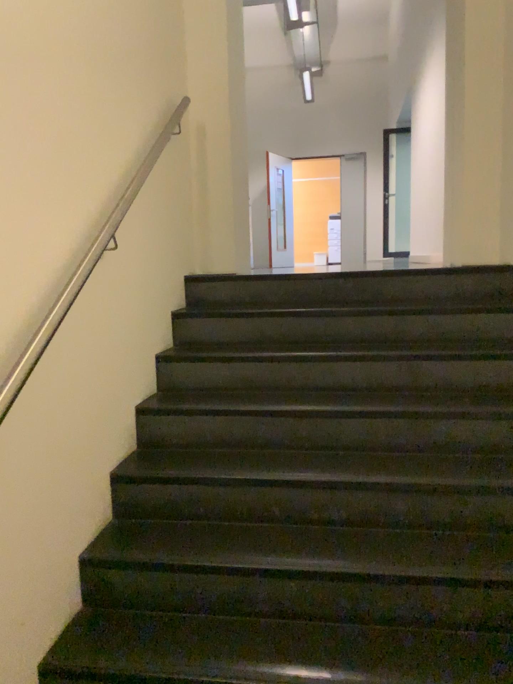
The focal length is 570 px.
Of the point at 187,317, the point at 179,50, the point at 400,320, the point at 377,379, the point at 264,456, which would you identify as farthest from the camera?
the point at 179,50

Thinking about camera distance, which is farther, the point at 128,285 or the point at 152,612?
the point at 128,285

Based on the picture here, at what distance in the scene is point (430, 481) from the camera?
1856 mm

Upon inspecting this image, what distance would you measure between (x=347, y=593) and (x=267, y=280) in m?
1.64

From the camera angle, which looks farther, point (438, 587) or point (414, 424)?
point (414, 424)

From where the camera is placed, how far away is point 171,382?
2447mm

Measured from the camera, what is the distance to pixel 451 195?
3096 mm

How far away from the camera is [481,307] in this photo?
101 inches

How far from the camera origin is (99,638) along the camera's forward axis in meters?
1.62

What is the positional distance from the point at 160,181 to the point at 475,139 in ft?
5.46

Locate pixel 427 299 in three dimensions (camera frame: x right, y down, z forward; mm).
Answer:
(809, -166, 2668)

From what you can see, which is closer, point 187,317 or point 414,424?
point 414,424

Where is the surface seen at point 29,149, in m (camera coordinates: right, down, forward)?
(-0.59, -0.48, 1.48)

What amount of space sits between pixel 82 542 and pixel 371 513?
3.05ft

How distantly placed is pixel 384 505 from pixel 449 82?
2.54 m

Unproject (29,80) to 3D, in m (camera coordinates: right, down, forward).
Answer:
(-0.59, -0.66, 1.48)

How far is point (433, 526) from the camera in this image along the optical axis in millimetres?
1814

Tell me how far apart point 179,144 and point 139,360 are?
119 centimetres

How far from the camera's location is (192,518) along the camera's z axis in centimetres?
195

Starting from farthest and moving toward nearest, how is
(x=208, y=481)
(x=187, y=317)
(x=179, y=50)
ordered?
(x=179, y=50) > (x=187, y=317) > (x=208, y=481)

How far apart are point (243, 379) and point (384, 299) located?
0.81m

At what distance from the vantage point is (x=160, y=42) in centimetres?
263

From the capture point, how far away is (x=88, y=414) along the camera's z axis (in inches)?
71.4
